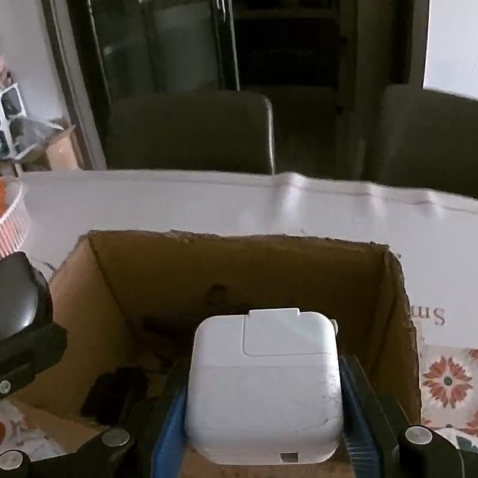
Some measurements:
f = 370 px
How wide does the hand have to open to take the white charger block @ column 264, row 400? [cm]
4.2cm
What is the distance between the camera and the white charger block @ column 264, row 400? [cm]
9.4cm
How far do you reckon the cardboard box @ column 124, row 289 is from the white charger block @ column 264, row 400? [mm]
234mm
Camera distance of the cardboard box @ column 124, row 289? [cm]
29.5cm
